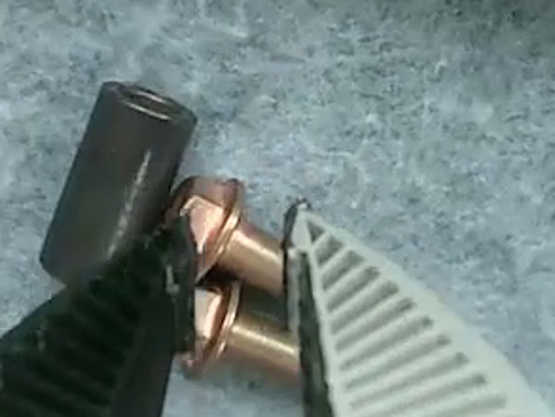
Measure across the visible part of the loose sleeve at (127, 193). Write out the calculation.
Physical span ≈ 1.8 cm
Edge pixels: (68, 171), (163, 207)
Span in the image = √((163 − 68)² + (207 − 171)²) = 102 px
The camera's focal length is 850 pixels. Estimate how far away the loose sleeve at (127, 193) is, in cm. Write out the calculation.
Distance from the camera = focal length × physical span / span in the image = 850 × 1.8 / 102 = 15.0 cm
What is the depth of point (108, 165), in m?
0.14
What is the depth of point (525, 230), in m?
0.17
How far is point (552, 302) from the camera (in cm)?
16.8
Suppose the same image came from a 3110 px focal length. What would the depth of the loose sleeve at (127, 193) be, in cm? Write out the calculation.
Distance from the camera = focal length × physical span / span in the image = 3110 × 1.8 / 102 = 54.9 cm
